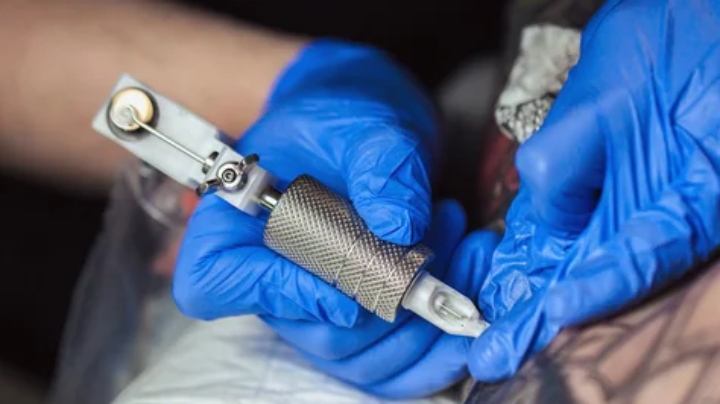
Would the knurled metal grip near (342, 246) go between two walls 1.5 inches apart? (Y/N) Y.
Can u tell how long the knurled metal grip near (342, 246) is 1.7 inches.
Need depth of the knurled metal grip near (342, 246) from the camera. 13.8 inches.
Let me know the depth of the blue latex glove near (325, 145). 15.8 inches.
